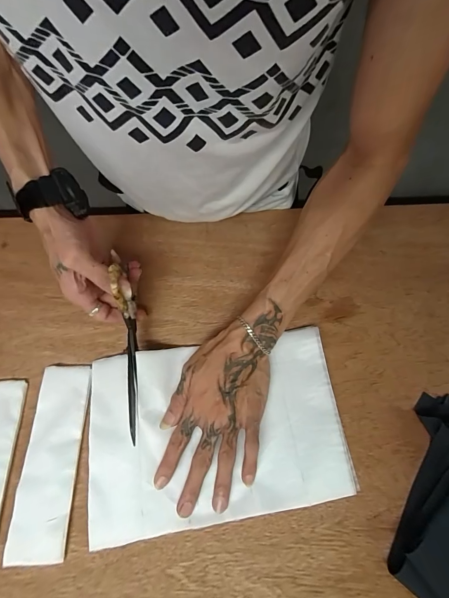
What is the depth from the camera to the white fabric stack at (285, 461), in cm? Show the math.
Opposite edges: (88, 457), (337, 405)
Actual size across the line of sight ≈ 28.2 cm
Size in pixels = √((337 - 88)² + (457 - 405)²) = 254 px
Focal length ≈ 300 px
Distance = focal length × actual size / size in pixels = 300 × 28.2 / 254 = 33.3 cm
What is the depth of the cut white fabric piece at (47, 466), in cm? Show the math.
Opposite edges: (63, 366), (32, 566)
Actual size across the line of sight ≈ 21.8 cm
Size in pixels = √((63 - 32)² + (566 - 366)²) = 202 px
Distance = focal length × actual size / size in pixels = 300 × 21.8 / 202 = 32.4 cm
